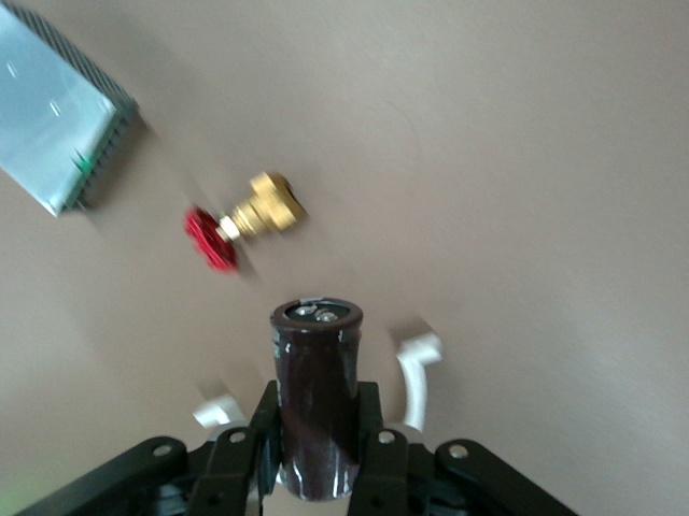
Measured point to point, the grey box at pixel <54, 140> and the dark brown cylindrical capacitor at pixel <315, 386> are 28.6 centimetres apart.
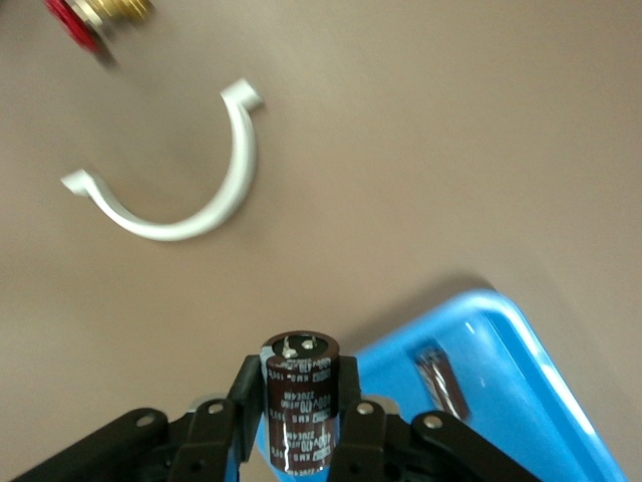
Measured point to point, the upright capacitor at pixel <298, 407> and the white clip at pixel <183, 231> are 25.2 centimetres apart.
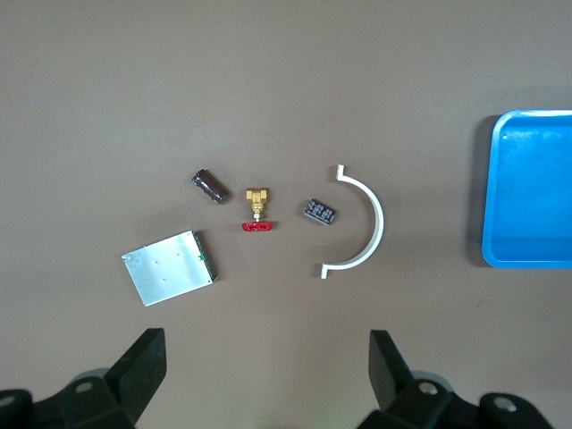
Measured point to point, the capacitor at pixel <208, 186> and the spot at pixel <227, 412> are 44.5 centimetres apart.
